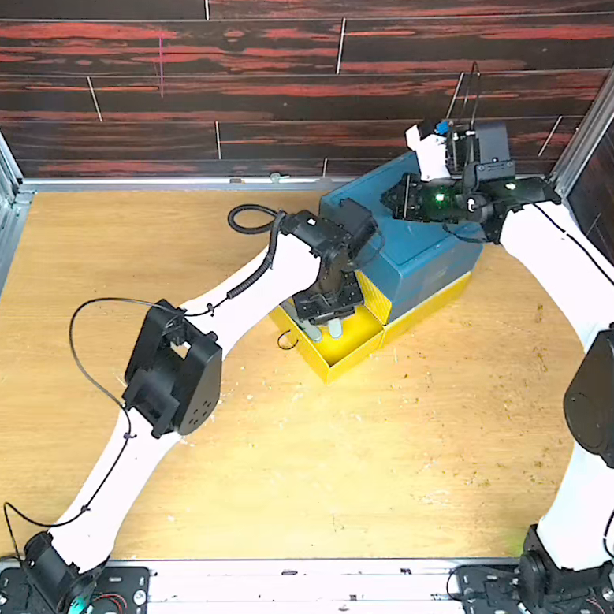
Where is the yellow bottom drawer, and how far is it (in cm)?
(362, 333), 99.4 cm
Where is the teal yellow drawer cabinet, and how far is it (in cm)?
(414, 262), 82.5 cm
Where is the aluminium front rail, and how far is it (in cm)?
(200, 611), 74.6 cm
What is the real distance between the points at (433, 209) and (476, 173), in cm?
9.8
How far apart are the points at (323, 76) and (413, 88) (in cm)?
17.4
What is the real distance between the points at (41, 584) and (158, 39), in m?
0.807
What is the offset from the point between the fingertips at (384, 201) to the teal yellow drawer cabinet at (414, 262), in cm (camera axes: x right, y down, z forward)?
2.5, 9.4, -8.7
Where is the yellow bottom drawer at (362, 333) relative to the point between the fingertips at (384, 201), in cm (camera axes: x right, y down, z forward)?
-1.9, 22.1, 8.3
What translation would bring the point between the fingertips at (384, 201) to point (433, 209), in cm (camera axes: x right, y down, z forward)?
4.0, 1.9, -12.2
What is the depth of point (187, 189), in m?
1.225
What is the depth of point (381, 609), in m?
0.747
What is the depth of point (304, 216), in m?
0.730
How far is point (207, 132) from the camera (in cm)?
115.5
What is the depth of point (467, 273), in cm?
99.3
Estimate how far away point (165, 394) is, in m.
0.610
